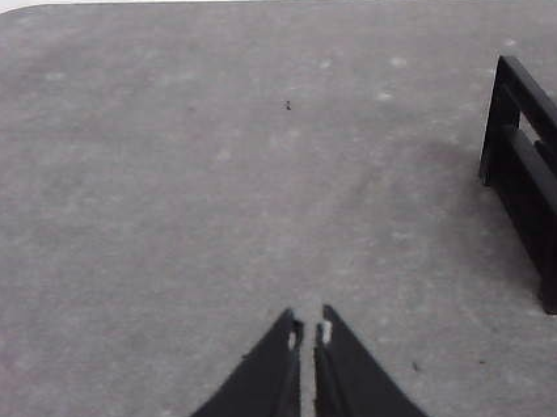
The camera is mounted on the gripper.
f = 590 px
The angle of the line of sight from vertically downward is 54 deg.
